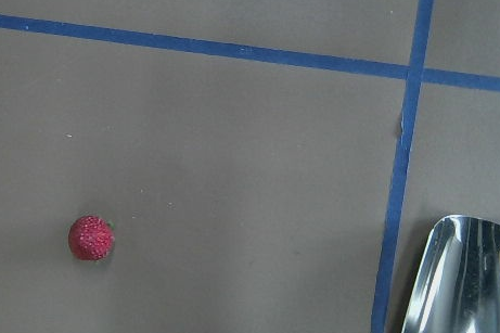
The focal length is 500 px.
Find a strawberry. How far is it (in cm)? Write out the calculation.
Position in the image: (91, 238)
Endpoints: (68, 238), (113, 238)
Span in the image = 113 − 68 = 45 px
True span ≈ 3.0 cm
Distance from the camera = focal length × true span / span in the image = 500 × 3.0 / 45 = 33.3 cm
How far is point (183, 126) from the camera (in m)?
0.368
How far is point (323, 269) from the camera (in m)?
0.356
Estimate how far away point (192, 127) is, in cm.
36.8
